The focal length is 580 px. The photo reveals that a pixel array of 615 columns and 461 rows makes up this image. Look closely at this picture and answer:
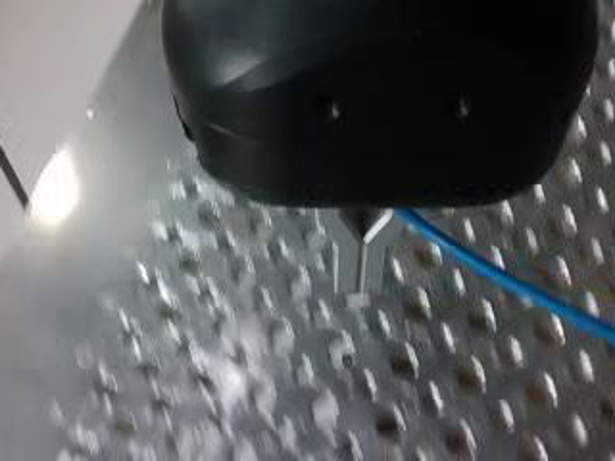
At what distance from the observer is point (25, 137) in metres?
0.27

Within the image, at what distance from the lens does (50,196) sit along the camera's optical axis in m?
0.25

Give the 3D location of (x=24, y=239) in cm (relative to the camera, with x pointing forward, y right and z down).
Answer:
(24.8, -11.9, 0.4)

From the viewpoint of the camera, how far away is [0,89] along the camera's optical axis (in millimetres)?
283

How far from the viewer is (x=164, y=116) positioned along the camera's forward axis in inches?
10.10

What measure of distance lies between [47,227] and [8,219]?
0.78 inches

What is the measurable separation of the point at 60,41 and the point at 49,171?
75mm

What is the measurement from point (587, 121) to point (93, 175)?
0.659 feet

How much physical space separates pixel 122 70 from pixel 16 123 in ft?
0.18

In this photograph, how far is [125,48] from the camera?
0.28m

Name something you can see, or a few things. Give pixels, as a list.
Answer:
- cable [554,308]

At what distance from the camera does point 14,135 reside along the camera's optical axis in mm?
269

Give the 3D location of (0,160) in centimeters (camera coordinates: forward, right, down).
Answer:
(26.6, -13.8, -3.1)

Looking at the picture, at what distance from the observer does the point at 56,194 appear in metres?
0.25

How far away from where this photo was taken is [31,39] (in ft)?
0.96
